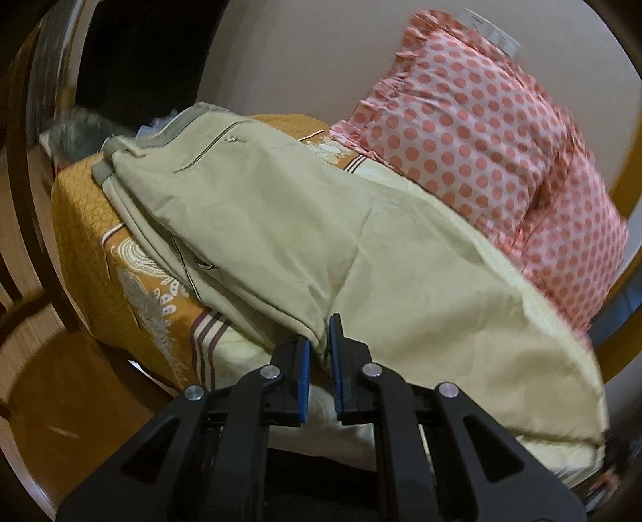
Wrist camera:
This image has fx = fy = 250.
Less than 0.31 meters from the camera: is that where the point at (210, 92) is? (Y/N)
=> N.
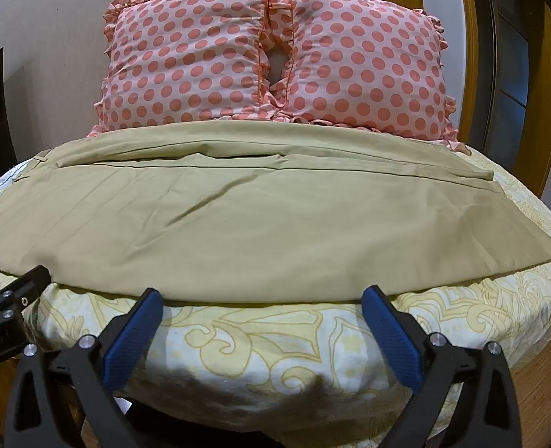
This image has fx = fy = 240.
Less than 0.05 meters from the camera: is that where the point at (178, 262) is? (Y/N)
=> N.
